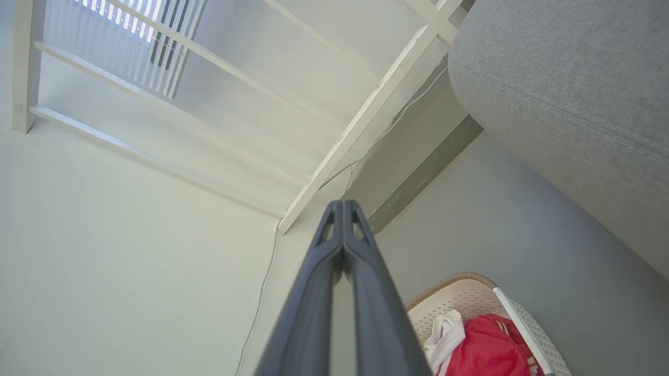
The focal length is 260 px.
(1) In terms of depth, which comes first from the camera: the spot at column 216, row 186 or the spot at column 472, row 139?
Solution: the spot at column 472, row 139
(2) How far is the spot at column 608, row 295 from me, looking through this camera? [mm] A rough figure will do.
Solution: ~340 mm
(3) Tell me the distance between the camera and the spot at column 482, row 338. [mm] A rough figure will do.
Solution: ~372 mm
